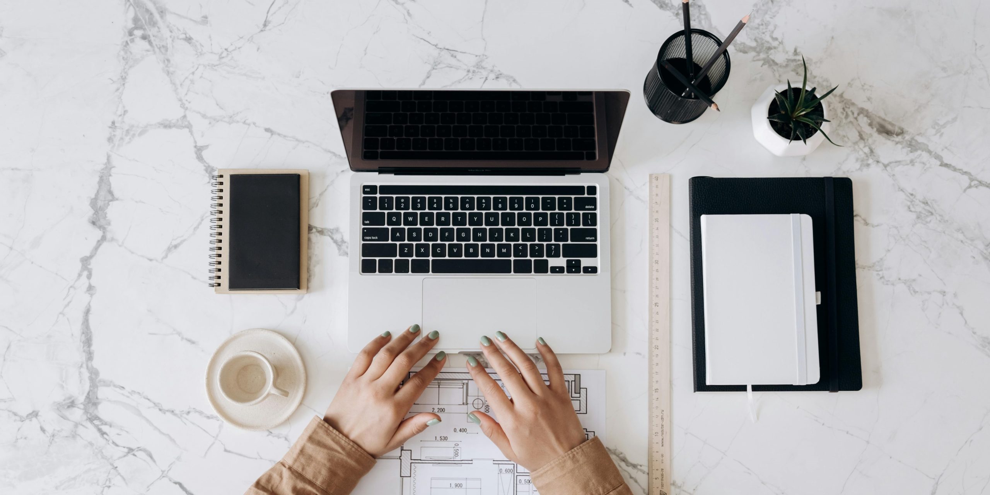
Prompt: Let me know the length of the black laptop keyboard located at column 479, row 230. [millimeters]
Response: 277

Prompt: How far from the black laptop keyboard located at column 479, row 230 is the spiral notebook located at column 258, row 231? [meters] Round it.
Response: 0.26

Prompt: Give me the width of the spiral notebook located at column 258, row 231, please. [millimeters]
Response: 114

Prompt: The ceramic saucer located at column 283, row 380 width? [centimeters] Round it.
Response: 12

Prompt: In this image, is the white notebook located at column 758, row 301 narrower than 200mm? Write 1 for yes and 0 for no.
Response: 1

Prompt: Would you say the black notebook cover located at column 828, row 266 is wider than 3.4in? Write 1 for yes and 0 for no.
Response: 1

